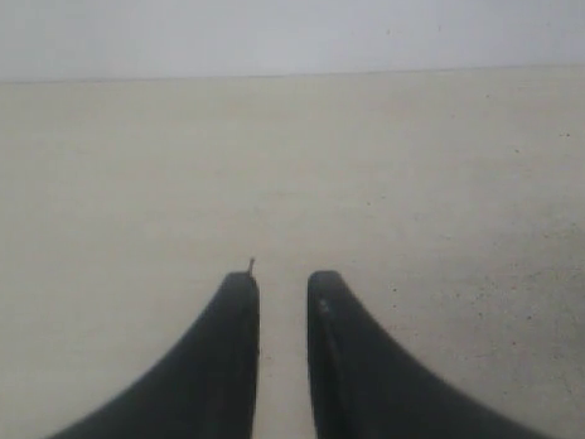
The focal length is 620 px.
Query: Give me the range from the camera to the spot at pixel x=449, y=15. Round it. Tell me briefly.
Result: Estimated at 58 centimetres.
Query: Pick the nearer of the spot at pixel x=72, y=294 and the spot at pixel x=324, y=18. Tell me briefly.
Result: That would be the spot at pixel x=72, y=294.
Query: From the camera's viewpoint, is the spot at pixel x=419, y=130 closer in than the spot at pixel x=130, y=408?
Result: nope
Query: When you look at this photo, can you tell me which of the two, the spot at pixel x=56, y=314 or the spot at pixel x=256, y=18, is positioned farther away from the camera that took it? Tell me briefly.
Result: I'd go with the spot at pixel x=256, y=18.
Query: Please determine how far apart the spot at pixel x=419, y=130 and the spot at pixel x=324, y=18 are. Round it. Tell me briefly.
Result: It comes to 15 centimetres.
